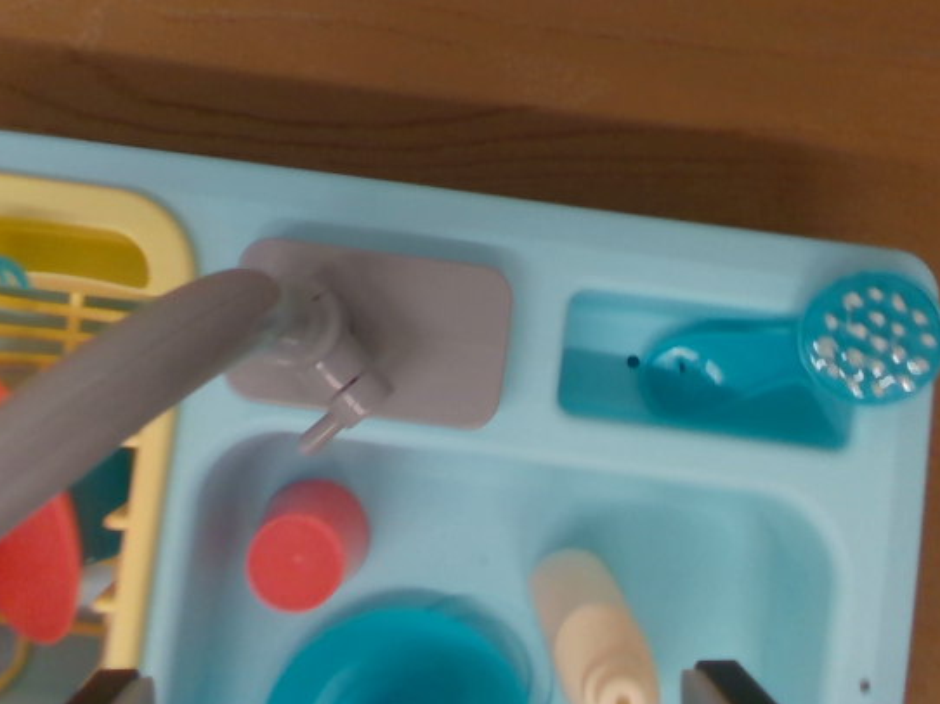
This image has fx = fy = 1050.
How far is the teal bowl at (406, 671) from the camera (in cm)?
38.1
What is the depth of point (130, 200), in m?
0.33
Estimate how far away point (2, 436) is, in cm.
16.2
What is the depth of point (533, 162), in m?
0.43
